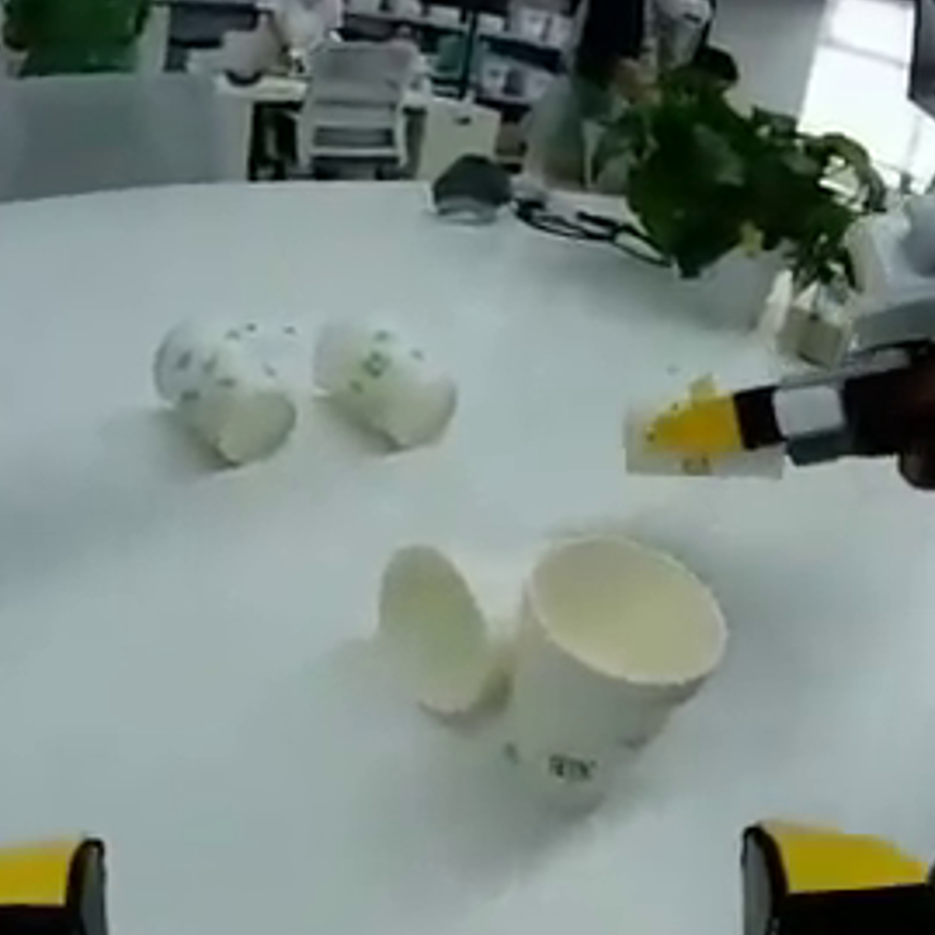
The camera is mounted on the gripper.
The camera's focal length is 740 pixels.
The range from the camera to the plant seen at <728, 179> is 28.0 inches.
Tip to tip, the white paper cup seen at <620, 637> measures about 3.7 inches.
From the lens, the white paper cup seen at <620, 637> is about 10.2 inches away.
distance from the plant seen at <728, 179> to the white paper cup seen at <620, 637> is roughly 26.2 inches
